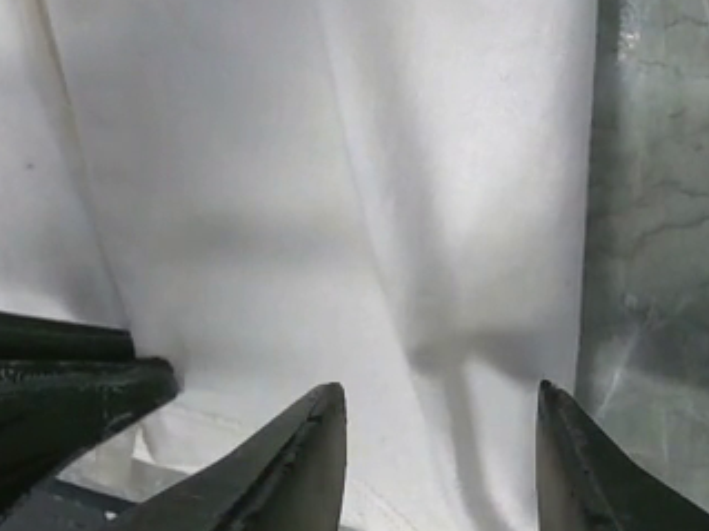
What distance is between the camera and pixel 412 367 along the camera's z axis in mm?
169

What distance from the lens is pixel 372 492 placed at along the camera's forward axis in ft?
0.636

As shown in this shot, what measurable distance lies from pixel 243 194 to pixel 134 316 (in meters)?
0.060

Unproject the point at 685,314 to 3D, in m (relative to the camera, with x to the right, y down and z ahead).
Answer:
(0.056, 0.008, 0.143)

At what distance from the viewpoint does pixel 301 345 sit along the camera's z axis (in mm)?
193

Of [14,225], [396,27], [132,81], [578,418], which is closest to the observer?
[578,418]

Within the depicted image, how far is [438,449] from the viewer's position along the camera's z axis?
17.3 centimetres

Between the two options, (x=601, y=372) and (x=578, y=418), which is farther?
(x=601, y=372)

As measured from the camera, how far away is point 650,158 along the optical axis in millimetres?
134

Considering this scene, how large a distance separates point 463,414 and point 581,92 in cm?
6.8

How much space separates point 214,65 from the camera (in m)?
0.174

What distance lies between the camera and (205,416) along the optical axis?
225 mm

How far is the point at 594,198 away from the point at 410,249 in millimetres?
35

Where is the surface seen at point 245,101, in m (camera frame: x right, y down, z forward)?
(-0.021, -0.032, 0.174)

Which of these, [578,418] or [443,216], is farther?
[443,216]

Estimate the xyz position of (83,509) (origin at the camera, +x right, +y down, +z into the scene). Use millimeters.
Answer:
(-89, 81, 300)

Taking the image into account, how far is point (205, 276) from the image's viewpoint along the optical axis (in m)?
0.204

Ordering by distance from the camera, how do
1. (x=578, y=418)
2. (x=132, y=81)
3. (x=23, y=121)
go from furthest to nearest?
1. (x=23, y=121)
2. (x=132, y=81)
3. (x=578, y=418)

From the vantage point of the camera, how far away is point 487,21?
0.433 feet

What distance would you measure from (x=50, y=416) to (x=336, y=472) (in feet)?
0.257

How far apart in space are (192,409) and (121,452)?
5.4 centimetres

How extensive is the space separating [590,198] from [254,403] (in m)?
0.102

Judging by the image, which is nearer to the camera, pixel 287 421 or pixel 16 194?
pixel 287 421
